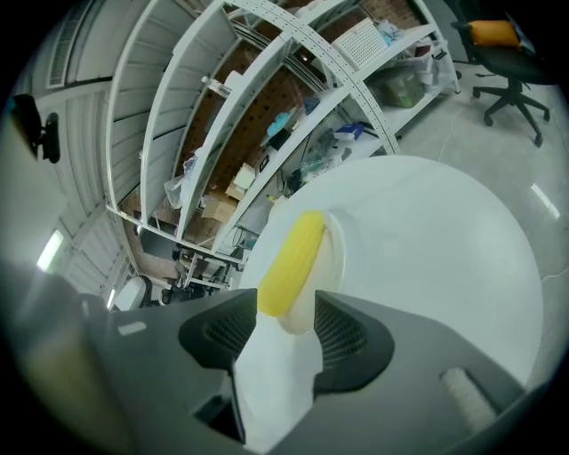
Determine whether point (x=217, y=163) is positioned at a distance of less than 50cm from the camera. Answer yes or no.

No.

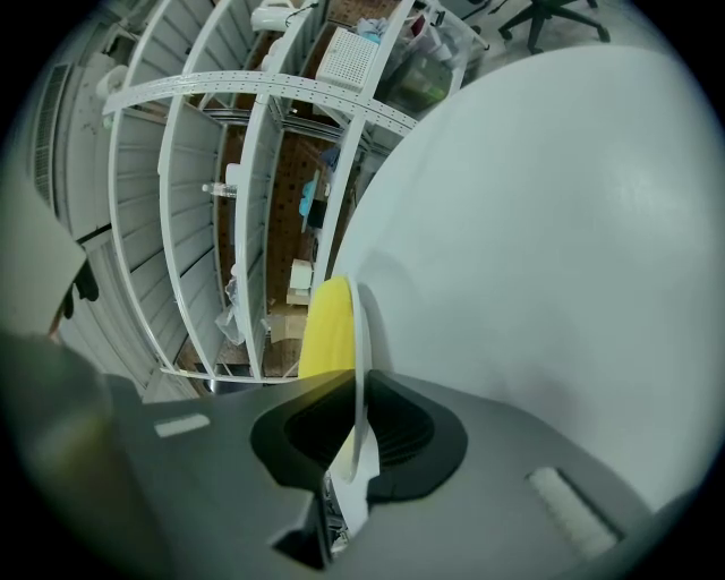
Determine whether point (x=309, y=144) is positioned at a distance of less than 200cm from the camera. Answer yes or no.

Yes.

